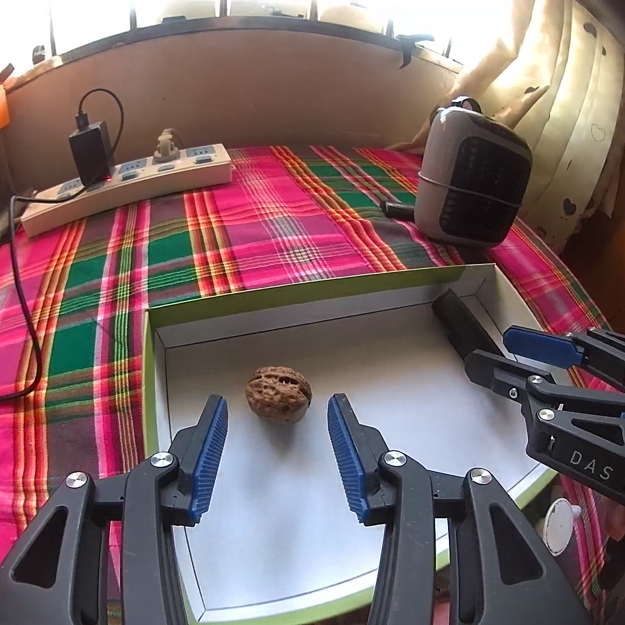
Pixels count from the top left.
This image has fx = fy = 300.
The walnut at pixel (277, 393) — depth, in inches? I'd say 4.9 inches.
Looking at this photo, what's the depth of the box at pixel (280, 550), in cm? 10.3 centimetres or so.
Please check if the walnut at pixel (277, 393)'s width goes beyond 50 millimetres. no
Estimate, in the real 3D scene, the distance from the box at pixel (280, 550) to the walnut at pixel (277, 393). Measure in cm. That's roughly 7.2 centimetres.
